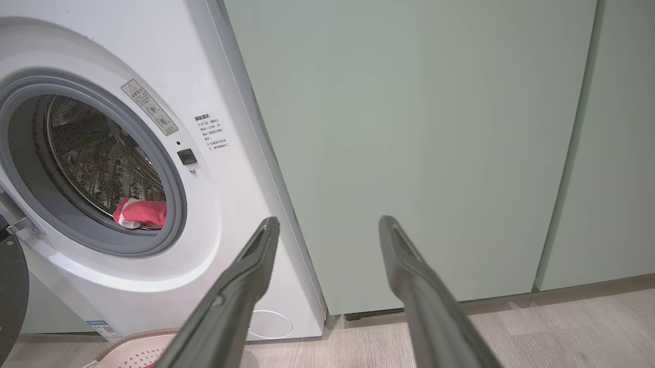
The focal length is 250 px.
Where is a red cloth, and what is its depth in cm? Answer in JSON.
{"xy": [137, 212], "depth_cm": 53.8}
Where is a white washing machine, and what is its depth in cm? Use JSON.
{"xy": [130, 118], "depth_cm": 35.2}
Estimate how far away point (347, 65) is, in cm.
30.4
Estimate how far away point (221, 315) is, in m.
0.067
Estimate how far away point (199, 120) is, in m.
0.331
